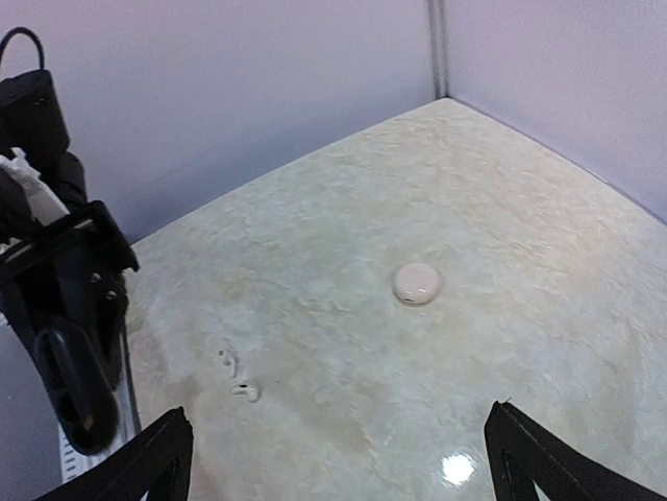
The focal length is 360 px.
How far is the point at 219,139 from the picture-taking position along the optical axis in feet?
1.892

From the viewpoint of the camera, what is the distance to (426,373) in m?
0.314

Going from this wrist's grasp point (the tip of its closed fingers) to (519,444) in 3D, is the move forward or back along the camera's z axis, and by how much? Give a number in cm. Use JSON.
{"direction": "back", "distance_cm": 2.2}

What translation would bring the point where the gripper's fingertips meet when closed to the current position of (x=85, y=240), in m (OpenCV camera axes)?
(-0.145, -0.057, 0.078)

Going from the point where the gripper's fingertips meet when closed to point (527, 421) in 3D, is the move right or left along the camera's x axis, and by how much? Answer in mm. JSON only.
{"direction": "right", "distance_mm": 50}

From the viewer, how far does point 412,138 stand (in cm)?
59.1

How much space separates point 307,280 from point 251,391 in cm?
14.9

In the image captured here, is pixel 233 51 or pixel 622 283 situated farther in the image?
pixel 233 51

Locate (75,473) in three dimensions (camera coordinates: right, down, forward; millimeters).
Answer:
(-304, 262, 280)

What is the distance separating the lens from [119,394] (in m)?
0.353

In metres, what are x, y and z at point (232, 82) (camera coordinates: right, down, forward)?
(-0.168, -0.273, 0.527)

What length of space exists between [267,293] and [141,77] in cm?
38.4

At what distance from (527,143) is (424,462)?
513 millimetres

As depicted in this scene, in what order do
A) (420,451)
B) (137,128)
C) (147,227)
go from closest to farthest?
(420,451), (137,128), (147,227)

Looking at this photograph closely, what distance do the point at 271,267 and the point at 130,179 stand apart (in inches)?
12.43

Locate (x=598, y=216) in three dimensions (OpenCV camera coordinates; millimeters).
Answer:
(359, -44, 392)

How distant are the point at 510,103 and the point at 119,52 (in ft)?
2.171

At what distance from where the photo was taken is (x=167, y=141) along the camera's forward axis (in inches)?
20.90

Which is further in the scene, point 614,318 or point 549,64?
point 549,64

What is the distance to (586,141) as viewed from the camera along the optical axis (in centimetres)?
45.1

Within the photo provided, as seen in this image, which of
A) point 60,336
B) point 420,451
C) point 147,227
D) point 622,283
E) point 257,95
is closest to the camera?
point 60,336

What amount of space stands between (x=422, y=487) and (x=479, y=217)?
326 millimetres

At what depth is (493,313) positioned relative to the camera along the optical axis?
34.0cm

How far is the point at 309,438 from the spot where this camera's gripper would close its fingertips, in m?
0.234

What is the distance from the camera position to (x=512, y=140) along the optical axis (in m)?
0.538

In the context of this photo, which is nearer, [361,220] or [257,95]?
[361,220]

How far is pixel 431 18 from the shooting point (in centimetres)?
60.0
